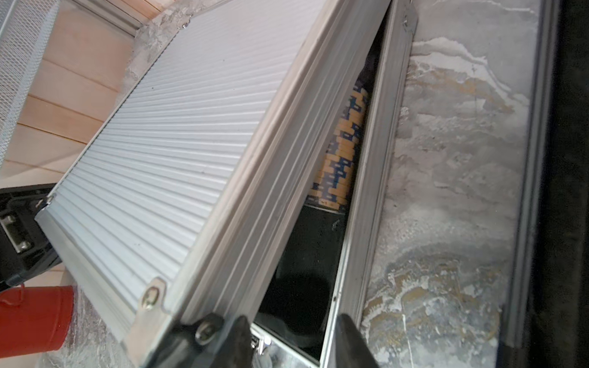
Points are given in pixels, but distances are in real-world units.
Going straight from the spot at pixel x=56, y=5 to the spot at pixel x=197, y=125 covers 58.9 centimetres.
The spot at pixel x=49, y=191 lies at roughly 22.6 centimetres from the camera.
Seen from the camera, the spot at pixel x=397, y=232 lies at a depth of 17.0 centimetres.
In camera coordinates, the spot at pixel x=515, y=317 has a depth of 9.0 centimetres.
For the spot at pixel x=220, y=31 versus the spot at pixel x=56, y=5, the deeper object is the spot at pixel x=56, y=5.
